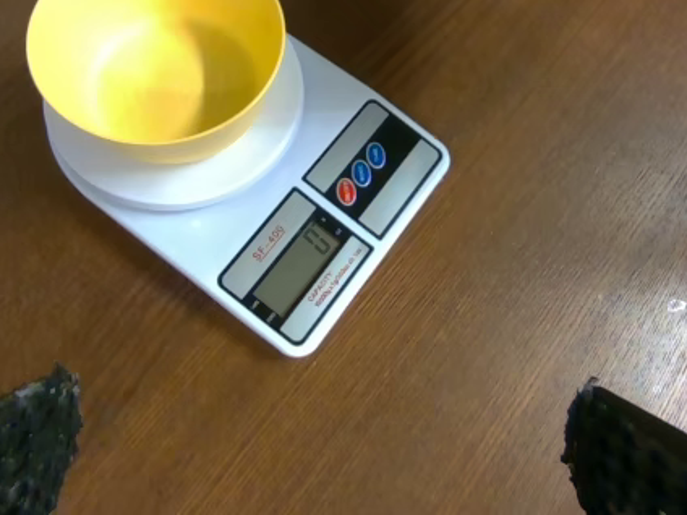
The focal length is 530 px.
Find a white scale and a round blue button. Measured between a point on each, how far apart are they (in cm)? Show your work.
White scale: at (274, 221), depth ≈ 28.6 cm
Round blue button: at (375, 151), depth ≈ 30.6 cm
Difference across the image ≈ 6.9 cm
Depth difference = 30.6 - 28.6 = 2.0 cm
Total distance = sqrt(difference across the image^2 + depth difference^2) = sqrt(6.9^2 + 2.0^2) = 7.2 cm
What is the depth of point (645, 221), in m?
0.324
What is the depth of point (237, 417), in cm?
27.3
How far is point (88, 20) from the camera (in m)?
0.273
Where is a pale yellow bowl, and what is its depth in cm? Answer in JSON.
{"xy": [159, 34], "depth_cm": 29.7}
